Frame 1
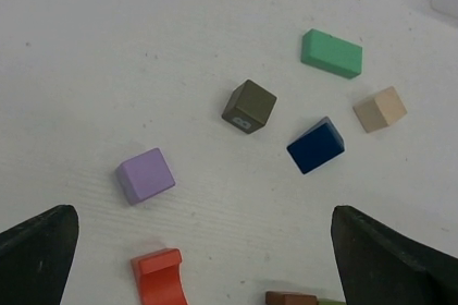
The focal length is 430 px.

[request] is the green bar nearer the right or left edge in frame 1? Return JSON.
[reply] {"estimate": "right"}
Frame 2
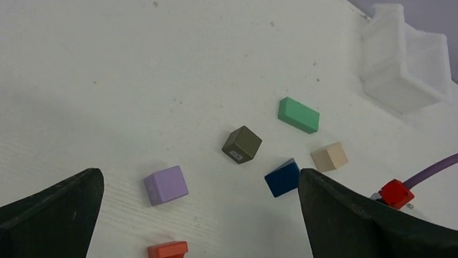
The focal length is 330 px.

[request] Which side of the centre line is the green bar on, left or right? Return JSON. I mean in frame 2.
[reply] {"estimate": "right"}
